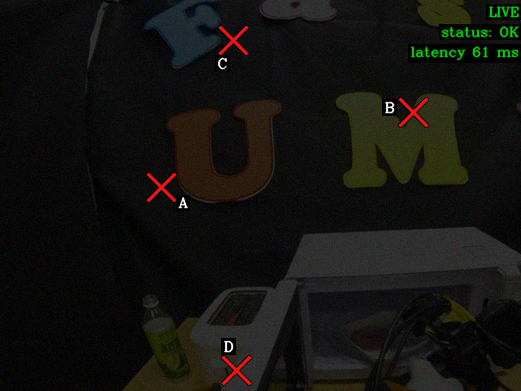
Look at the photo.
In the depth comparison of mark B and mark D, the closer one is mark D.
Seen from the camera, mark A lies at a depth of 0.799 metres.
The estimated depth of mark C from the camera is 0.801 metres.
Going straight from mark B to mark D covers 0.791 metres.
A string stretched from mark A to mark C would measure 0.521 metres.
